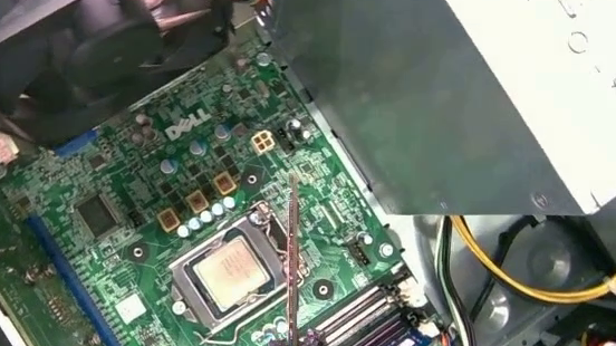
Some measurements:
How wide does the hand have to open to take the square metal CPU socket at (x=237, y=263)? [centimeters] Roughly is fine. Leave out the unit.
6

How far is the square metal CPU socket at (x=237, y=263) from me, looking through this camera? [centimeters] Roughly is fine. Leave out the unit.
24

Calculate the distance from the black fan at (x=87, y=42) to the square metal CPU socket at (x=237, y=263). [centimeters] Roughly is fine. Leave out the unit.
14

